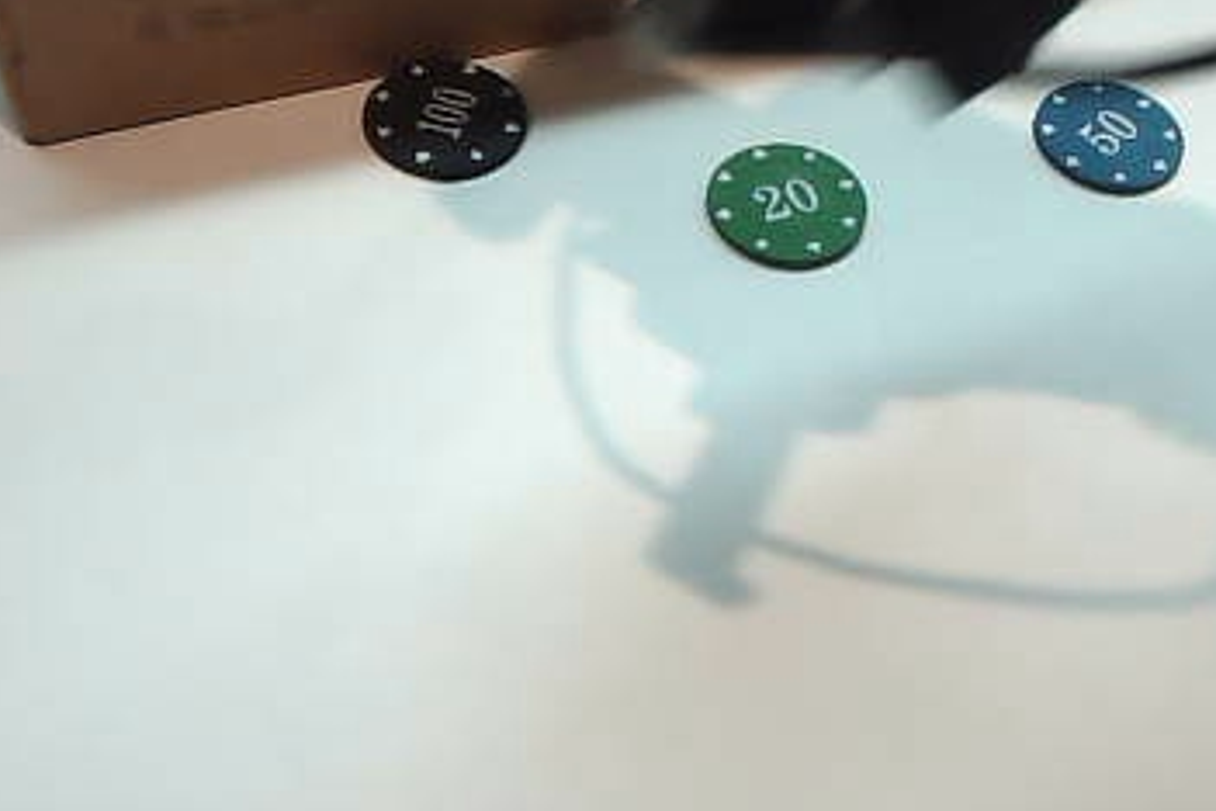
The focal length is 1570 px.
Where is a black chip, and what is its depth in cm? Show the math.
Pixel: (445, 119)
Endpoints: (365, 119), (528, 119)
Apparent size = 528 - 365 = 163 px
Physical size ~ 3.8 cm
Distance from the camera = focal length * physical size / apparent size = 1570 * 3.8 / 163 = 36.6 cm
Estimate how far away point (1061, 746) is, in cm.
29.4
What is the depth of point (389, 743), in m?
0.280
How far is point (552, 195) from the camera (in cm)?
36.7
